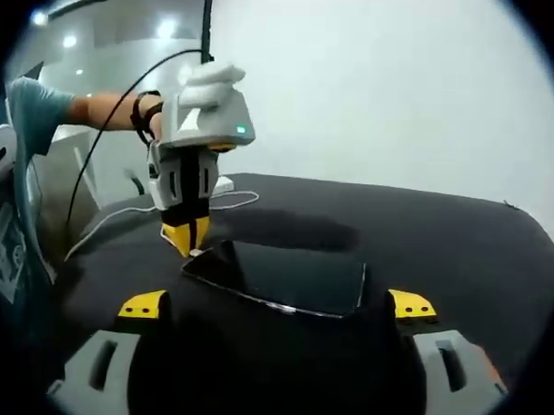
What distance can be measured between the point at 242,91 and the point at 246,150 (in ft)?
0.94

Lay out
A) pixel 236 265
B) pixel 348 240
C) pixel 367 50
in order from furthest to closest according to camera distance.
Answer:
pixel 367 50 → pixel 348 240 → pixel 236 265

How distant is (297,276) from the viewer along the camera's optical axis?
142mm

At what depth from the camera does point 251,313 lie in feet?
0.37

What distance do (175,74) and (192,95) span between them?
3.879 feet

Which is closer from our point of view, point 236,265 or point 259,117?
point 236,265

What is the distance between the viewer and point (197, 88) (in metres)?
0.10

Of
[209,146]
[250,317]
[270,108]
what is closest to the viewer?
[250,317]

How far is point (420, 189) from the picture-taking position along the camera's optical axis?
1.199 feet

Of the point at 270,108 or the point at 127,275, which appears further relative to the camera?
the point at 270,108

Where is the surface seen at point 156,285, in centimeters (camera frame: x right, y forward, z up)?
(-11.1, 14.2, -7.3)

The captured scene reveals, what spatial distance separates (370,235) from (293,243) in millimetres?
90

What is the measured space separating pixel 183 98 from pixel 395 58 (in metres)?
0.49

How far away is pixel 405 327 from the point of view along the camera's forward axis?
0.06 meters

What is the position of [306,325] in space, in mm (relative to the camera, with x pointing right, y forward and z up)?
(17, 99, -71)

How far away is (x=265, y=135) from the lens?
731mm

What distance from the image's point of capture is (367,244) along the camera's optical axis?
0.18 m

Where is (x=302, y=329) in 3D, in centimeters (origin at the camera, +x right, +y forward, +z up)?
(1.5, 9.7, -7.2)

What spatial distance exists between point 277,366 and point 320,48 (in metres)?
0.68

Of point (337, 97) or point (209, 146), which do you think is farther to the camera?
point (337, 97)

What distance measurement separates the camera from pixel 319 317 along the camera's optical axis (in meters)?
0.10

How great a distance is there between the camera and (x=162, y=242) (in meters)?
0.23

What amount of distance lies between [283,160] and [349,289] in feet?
2.04
